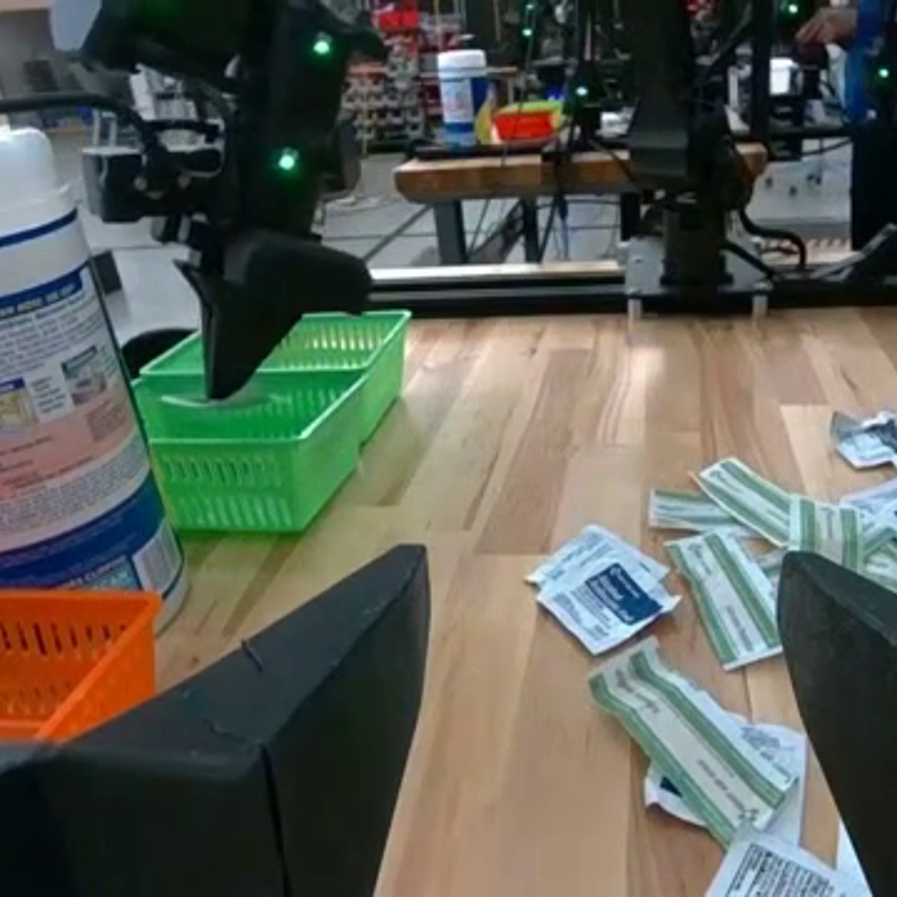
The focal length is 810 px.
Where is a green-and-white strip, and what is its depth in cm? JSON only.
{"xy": [671, 713], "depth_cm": 30.3}
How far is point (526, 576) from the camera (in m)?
0.391
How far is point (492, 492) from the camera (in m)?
0.468
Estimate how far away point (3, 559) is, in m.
0.309
